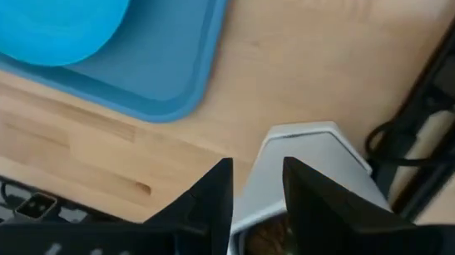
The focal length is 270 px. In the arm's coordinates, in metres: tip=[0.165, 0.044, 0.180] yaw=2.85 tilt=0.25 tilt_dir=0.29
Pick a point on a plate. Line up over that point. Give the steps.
Plate: at (45, 15)
Where the gripper would land: (281, 53)
Error right in the picture ≈ -0.261 m
Error up in the picture ≈ 0.032 m
Picture right, in the arm's axes = (cos(yaw), sin(yaw)) = (cos(2.85), sin(2.85)) = (-0.958, 0.287)
Picture up, in the arm's axes = (-sin(yaw), cos(yaw)) = (-0.287, -0.958)
Move = error right × picture right + error up × picture up = -0.261 × (-0.958, 0.287) + 0.032 × (-0.287, -0.958) = (0.241, -0.106) m
Goal = tip + move = (0.165, 0.044) + (0.241, -0.106) = (0.406, -0.062) m
Length of the move = √(0.241² + (-0.106)²) = 0.263 m
Lined up already (within 0.02 m)? 0.263 ≥ 0.02, so no
